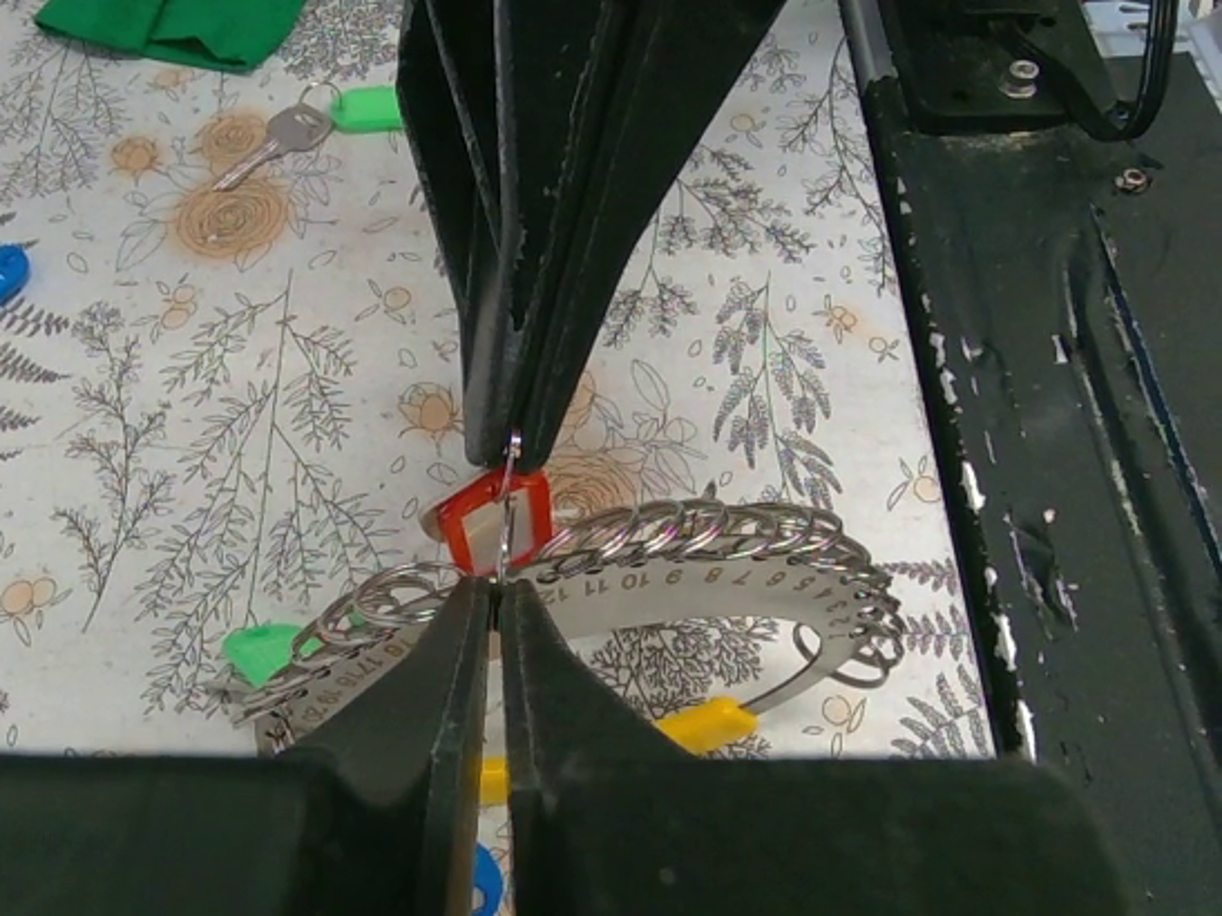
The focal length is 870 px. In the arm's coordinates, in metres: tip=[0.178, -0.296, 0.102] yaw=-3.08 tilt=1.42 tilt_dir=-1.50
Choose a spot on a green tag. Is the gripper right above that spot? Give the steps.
Green tag: at (262, 651)
Where the gripper would land: (519, 731)
Gap right in the image ~ -0.068 m
Gap up in the image ~ 0.021 m
Image right, in the arm's axes = (cos(yaw), sin(yaw)) = (cos(-3.08), sin(-3.08)) = (-0.998, -0.062)
Image up, in the arm's axes = (-sin(yaw), cos(yaw)) = (0.062, -0.998)
Move = gap right * image right + gap up * image up = -0.068 * (-0.998, -0.062) + 0.021 * (0.062, -0.998) = (0.069, -0.017) m
Target = tip + move = (0.178, -0.296) + (0.069, -0.017) = (0.247, -0.313) m
Distance to move = sqrt(0.069**2 + (-0.017)**2) = 0.071 m
Lined up (within 0.02 m)? 0.071 >= 0.02, so no
